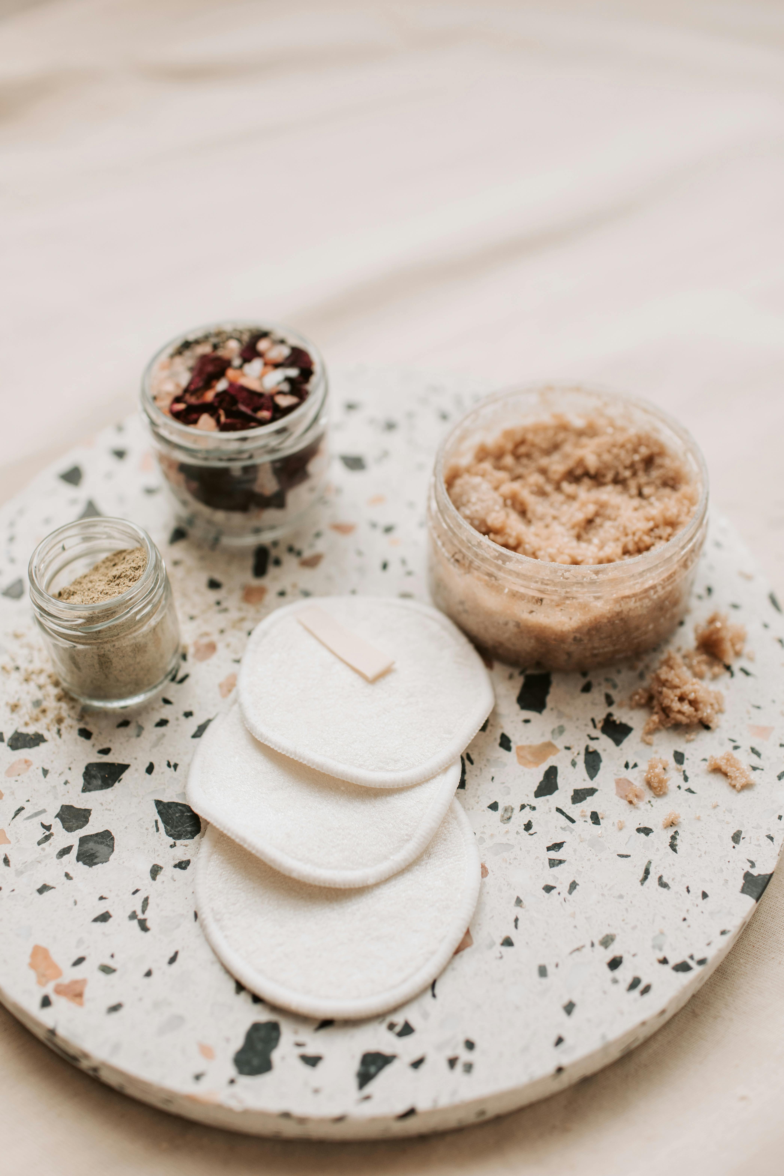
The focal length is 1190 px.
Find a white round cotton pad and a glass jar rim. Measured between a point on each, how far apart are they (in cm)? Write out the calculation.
White round cotton pad: at (337, 926), depth ≈ 32.1 cm
Glass jar rim: at (551, 566), depth ≈ 34.7 cm
Offset in the image plane ≈ 11.5 cm
Depth offset = 34.7 - 32.1 = 2.6 cm
Distance = √(offset in the image plane² + depth offset²) = √(11.5² + 2.6²) = 11.8 cm
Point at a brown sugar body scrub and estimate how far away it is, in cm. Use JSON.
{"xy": [567, 527], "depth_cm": 37.4}
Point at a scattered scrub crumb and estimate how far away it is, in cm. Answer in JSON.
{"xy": [676, 699], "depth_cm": 36.7}
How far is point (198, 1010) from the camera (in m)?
0.31
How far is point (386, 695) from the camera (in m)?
0.36
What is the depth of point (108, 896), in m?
0.33
